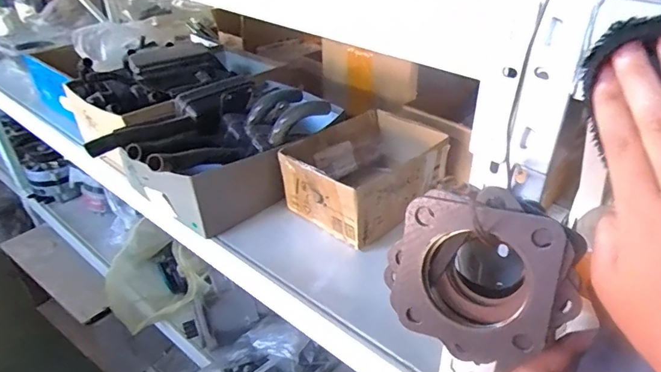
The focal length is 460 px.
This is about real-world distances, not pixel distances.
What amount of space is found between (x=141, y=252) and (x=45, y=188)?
19.50 inches

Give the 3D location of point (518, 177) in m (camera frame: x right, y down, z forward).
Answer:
(0.116, -0.005, 0.267)

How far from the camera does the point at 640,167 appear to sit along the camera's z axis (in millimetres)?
185

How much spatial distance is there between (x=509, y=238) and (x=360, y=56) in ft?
2.222

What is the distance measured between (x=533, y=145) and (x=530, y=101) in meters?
0.026

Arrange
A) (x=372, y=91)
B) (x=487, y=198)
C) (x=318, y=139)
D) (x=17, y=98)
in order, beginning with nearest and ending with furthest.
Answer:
(x=487, y=198)
(x=318, y=139)
(x=372, y=91)
(x=17, y=98)

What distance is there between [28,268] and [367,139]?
1.031 m

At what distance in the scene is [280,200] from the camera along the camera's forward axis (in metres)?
0.718

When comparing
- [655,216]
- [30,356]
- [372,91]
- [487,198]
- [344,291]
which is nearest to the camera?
[655,216]

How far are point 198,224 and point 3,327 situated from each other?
1.625 meters

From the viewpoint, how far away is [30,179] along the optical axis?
1.323 m

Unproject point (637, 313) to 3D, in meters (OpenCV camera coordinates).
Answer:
(0.142, 0.059, 0.191)

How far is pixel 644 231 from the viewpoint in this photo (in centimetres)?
18.3

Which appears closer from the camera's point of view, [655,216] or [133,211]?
[655,216]

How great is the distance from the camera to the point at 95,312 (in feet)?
3.917

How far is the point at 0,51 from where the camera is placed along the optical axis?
123.8cm

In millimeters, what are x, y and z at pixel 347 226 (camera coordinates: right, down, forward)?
(27, 56, 622)

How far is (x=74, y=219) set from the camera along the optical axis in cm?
132.8

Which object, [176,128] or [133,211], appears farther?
[133,211]

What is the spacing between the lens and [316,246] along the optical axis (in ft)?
2.120

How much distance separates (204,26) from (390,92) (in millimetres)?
747

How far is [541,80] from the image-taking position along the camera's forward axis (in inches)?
9.31

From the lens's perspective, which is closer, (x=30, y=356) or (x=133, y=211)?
(x=133, y=211)
